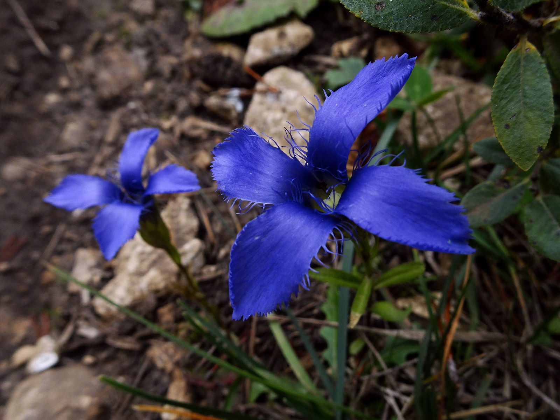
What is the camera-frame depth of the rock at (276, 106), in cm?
24.6
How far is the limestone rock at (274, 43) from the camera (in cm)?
30.8
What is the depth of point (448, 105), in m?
0.23
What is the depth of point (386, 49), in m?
0.29
